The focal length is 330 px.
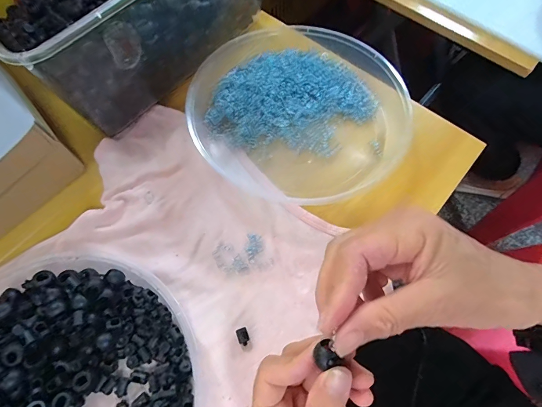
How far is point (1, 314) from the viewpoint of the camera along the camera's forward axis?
266 mm

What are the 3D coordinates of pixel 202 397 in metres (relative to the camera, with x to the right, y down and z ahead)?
(-0.057, 0.162, 0.275)

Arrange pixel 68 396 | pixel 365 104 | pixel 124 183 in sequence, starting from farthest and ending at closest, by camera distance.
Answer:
1. pixel 365 104
2. pixel 124 183
3. pixel 68 396

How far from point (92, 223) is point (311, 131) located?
25.0 cm

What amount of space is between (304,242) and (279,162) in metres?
0.093

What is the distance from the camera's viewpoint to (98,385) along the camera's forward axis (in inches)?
10.70

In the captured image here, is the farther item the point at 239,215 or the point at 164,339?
the point at 239,215

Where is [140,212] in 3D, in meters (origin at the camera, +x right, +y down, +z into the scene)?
(-0.135, 0.010, 0.340)

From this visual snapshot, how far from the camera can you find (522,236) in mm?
878

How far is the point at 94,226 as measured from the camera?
33.1 cm

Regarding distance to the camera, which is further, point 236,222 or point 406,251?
point 236,222

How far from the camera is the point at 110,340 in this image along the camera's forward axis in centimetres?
27.5

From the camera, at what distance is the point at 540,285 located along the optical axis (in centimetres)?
18.5

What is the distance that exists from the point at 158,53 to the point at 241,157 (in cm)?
13.5

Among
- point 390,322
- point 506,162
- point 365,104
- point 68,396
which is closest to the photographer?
point 390,322

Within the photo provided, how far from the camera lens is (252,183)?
0.349 meters

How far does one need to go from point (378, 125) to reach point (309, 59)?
0.115 m

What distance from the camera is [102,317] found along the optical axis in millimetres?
285

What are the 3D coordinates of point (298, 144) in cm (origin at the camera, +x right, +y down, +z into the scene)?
(3.0, -6.5, 36.3)

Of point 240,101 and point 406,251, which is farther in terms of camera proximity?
point 240,101

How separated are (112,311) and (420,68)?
86.1cm

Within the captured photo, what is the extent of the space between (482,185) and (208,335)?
84.3 cm

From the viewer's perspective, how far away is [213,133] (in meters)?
0.359
